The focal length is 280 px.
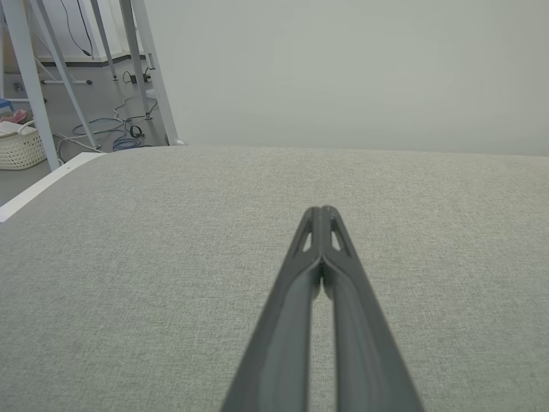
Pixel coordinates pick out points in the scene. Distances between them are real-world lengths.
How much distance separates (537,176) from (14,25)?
133.9 cm

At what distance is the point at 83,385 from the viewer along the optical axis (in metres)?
0.199

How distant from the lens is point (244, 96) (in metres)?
0.672

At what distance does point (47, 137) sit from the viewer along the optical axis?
1046 mm

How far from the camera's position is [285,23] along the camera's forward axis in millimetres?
555

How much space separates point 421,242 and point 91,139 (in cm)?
150.8

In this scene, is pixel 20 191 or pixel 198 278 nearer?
pixel 198 278

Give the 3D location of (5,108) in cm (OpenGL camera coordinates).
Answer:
(-122.7, 44.6, -134.8)

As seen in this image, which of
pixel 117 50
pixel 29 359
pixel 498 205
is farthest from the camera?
pixel 117 50

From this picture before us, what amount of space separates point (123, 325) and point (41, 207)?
24.9cm

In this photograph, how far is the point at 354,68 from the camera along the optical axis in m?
0.577

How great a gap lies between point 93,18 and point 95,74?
1.447 ft

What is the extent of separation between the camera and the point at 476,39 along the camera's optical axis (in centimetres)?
48.8

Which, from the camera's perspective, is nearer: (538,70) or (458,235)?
(458,235)

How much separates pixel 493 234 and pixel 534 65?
49.7 centimetres

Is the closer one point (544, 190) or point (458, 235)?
point (458, 235)

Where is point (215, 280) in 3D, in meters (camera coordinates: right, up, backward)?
(-0.051, -0.065, -0.253)

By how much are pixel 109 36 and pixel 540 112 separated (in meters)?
3.165

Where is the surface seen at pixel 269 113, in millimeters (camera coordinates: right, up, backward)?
(-12, 229, -685)

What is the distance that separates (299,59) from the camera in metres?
0.591

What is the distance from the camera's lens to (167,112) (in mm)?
746

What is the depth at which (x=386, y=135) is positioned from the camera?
2.144 feet

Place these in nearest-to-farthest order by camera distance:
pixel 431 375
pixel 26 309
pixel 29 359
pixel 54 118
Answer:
1. pixel 431 375
2. pixel 29 359
3. pixel 26 309
4. pixel 54 118
